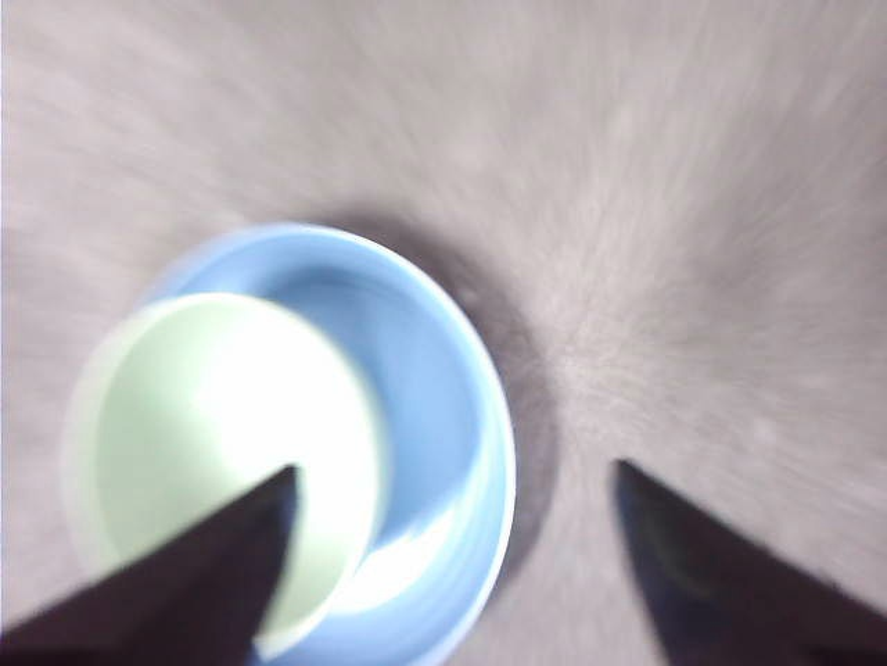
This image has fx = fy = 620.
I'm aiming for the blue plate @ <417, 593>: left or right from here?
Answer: left
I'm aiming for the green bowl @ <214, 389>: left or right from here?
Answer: left
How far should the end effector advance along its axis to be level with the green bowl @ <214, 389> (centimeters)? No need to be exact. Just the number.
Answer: 15
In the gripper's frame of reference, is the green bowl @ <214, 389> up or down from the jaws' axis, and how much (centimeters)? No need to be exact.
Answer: 5 down
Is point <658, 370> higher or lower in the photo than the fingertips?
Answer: Higher.
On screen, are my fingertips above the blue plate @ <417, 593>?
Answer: Yes.
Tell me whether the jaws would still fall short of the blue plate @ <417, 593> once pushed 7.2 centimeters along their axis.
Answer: Yes.
